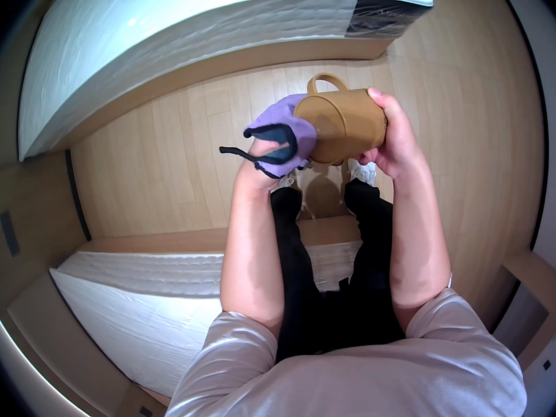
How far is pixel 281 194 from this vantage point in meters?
0.702

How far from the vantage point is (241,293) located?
0.997ft

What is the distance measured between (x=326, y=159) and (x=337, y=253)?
448 millimetres

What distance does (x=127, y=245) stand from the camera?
3.872 ft

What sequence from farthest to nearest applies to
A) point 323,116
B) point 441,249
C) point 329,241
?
point 329,241
point 441,249
point 323,116

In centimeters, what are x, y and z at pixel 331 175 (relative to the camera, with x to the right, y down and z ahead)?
(21.8, -13.4, 84.5)

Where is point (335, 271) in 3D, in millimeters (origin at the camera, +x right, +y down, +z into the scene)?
(145, 159, 512)

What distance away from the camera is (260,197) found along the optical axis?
0.295 metres

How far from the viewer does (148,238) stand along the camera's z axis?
1.105 meters

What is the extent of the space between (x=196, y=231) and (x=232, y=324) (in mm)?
794

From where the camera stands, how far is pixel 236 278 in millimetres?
305

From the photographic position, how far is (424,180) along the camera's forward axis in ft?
0.753

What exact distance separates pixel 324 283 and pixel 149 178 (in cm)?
97.7

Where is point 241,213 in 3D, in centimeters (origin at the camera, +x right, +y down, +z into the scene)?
(-5.0, 0.7, 29.6)

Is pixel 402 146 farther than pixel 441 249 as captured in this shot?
No

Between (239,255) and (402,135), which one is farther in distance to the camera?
(239,255)

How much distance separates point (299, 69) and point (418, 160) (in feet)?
2.225

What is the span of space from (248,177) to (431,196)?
251 millimetres

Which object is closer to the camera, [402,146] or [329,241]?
[402,146]

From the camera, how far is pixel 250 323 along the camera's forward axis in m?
0.292

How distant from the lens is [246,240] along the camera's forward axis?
0.982 feet

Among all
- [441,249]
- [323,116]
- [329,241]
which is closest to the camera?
[323,116]

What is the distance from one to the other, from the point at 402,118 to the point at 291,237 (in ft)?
1.216
